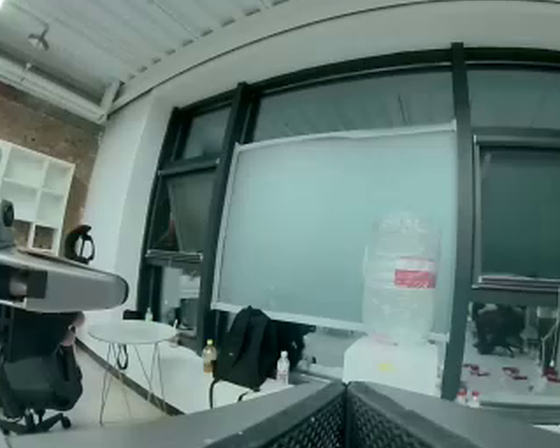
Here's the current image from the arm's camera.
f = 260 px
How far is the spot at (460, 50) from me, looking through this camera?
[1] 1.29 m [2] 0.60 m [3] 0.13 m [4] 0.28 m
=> 1
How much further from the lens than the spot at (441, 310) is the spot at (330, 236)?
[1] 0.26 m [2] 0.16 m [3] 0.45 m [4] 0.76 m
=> 3
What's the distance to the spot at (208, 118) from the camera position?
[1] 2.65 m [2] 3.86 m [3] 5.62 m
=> 1
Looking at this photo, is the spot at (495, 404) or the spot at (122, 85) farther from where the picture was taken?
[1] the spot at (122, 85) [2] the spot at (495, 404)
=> 1
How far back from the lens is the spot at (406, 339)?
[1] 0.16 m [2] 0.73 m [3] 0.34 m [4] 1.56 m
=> 2
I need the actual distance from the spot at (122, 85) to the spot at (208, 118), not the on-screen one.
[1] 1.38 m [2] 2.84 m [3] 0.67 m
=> 1
